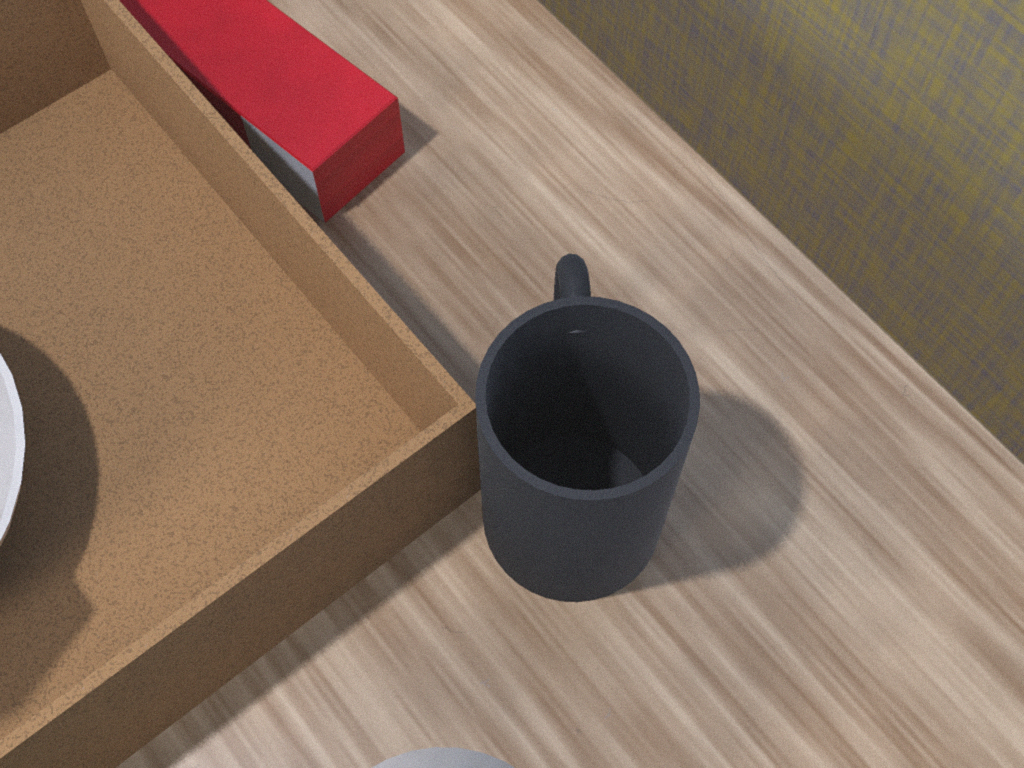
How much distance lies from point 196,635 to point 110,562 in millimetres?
85

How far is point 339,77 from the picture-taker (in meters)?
0.508

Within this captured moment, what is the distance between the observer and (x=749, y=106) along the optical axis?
30.59 inches

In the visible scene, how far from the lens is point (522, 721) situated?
0.436 meters

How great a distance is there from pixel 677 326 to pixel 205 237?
0.643 ft

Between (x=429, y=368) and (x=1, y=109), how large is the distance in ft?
0.813

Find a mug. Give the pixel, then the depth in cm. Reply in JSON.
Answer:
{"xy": [581, 430], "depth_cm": 47.2}

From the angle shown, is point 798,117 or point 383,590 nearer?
point 383,590

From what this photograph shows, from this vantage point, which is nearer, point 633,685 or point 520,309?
point 633,685

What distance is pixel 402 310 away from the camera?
1.658 ft

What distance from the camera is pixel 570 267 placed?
1.339 feet

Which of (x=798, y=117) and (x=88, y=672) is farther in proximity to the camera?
(x=798, y=117)

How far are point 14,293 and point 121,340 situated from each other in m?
0.050

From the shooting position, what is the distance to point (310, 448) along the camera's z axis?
1.564 ft

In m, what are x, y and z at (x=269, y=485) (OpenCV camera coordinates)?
(-0.091, 0.038, 0.470)

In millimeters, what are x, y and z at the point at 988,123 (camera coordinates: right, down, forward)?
(233, -128, 617)

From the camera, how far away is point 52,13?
1.674ft

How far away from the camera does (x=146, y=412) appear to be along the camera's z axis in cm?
48.3
